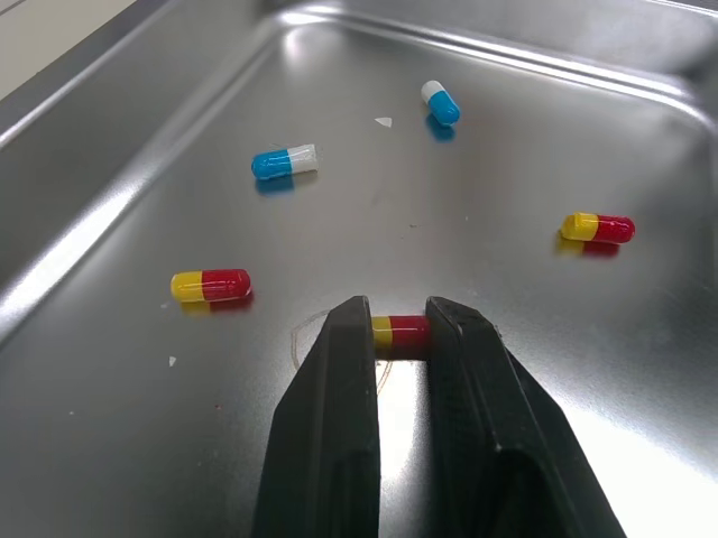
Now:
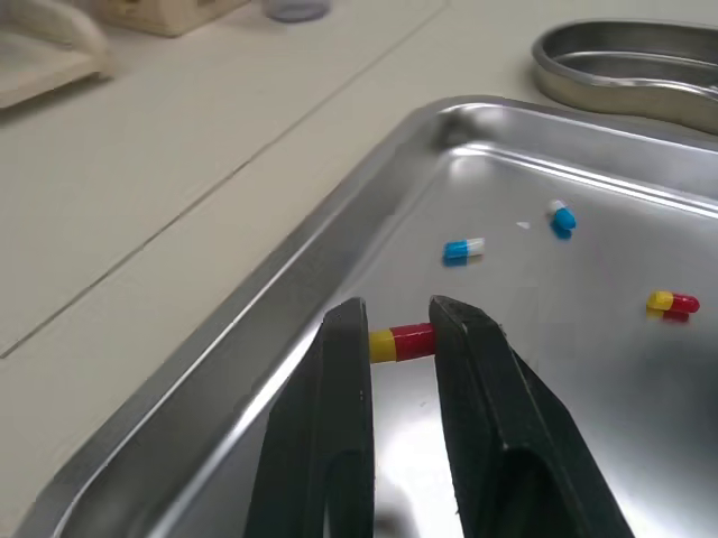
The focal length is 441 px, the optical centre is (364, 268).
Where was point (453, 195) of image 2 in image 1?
[280, 81]
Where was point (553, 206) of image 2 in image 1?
[427, 91]
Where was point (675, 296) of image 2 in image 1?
[601, 219]
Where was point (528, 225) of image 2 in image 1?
[391, 122]
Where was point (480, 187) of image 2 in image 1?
[322, 68]
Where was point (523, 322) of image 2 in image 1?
[372, 279]
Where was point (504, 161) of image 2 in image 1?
[358, 30]
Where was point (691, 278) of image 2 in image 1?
[618, 187]
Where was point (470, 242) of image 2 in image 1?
[294, 152]
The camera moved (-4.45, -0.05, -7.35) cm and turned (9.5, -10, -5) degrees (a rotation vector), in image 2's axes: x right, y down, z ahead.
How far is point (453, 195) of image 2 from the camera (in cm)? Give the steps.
Same point in image 1: (280, 81)
Lens distortion: small
Corrected for the turn = (280, 81) rotated by (-9.5, 10, 5) degrees = (373, 162)
Shift in x = 373 - 453 = -80 px
Pixels from centre = 373 - 364 = 9 px
Depth = (focal length · move right - pixels from centre · move ahead) / shift = (441 · (-4.45) - 9 · (-7.35)) / (-80) = (-1962.45 - (-66.15)) / (-80) = -1896.3 / (-80) = 23.7 cm
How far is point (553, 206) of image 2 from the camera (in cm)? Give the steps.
Same point in image 1: (427, 91)
Lens distortion: small
Corrected for the turn = (427, 91) rotated by (-9.5, 10, 5) degrees = (515, 175)
Shift in x = 515 - 553 = -38 px
Pixels from centre = 515 - 364 = 151 px
Depth = (focal length · move right - pixels from centre · move ahead) / shift = (441 · (-4.45) - 151 · (-7.35)) / (-38) = (-1962.45 - (-1109.85)) / (-38) = -852.6 / (-38) = 22.4 cm
